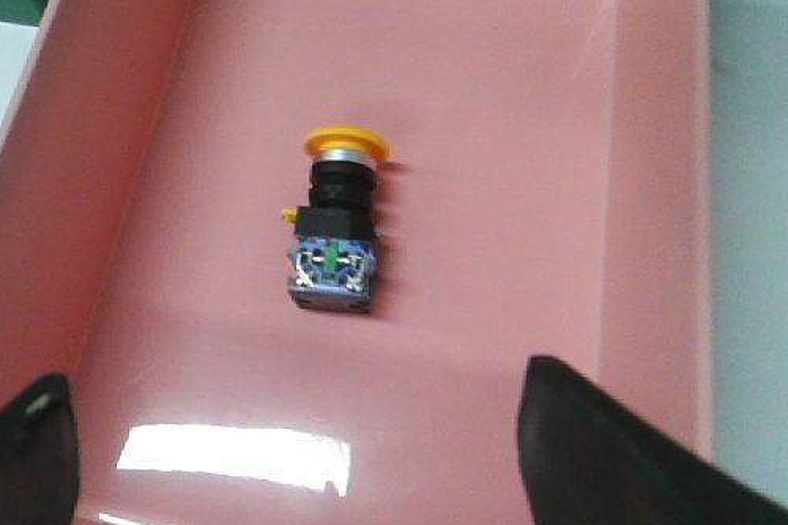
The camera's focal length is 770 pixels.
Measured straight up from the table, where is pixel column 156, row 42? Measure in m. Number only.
0.029

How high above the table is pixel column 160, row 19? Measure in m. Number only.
0.033

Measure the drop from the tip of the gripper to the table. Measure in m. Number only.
0.215

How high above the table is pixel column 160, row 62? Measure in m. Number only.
0.019

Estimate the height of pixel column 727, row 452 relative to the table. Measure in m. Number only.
0.000

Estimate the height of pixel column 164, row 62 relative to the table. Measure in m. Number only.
0.016

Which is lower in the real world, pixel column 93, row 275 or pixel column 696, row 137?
pixel column 93, row 275

